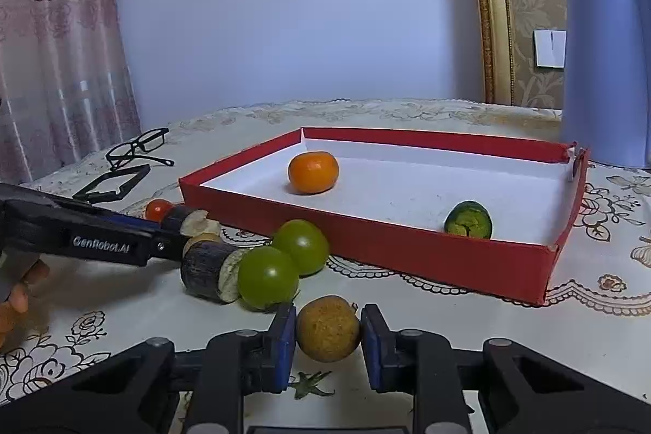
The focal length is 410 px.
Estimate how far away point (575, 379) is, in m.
0.065
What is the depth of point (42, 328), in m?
0.222
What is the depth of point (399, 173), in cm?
39.0
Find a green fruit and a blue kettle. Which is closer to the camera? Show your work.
Green fruit: pixel (300, 238), depth ~ 24.0 cm
Blue kettle: pixel (626, 81), depth ~ 31.5 cm
Comparison: 24.0 < 31.5
Closer to the camera: green fruit
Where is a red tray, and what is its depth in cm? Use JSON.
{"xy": [397, 189], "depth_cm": 35.4}
